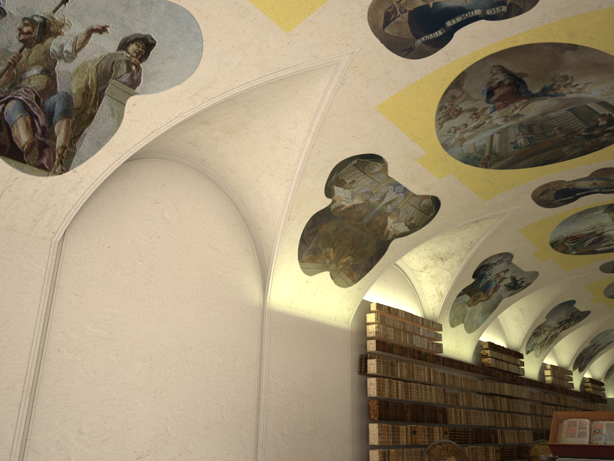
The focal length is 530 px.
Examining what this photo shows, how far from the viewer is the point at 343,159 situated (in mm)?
10762

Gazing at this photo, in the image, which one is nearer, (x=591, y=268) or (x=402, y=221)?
(x=402, y=221)

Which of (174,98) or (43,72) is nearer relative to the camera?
(43,72)

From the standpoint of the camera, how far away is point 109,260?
8.83 meters

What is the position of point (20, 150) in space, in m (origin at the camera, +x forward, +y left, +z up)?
(7.45, 4.02, 1.27)

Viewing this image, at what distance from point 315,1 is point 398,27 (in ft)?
4.72

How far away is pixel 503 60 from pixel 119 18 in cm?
612

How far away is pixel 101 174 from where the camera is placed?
27.3ft

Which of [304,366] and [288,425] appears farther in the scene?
[304,366]

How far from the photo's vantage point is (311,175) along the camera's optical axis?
1075 cm

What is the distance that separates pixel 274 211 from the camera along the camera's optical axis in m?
11.2

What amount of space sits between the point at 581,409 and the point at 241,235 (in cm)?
2761

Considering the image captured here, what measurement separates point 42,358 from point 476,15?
321 inches

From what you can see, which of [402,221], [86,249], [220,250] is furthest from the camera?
[402,221]

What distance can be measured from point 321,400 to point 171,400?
4.16 meters

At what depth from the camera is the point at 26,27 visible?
22.1ft

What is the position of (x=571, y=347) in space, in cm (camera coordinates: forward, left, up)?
(2836, -1412, -569)

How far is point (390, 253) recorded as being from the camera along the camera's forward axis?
1389 cm

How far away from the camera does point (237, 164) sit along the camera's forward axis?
423 inches

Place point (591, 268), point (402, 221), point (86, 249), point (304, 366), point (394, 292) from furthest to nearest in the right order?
point (591, 268) > point (394, 292) > point (402, 221) > point (304, 366) > point (86, 249)

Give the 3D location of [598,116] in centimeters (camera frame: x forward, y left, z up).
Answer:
(1036, -567, 243)

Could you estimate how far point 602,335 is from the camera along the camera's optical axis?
1128 inches

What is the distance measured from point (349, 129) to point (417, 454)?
8981mm
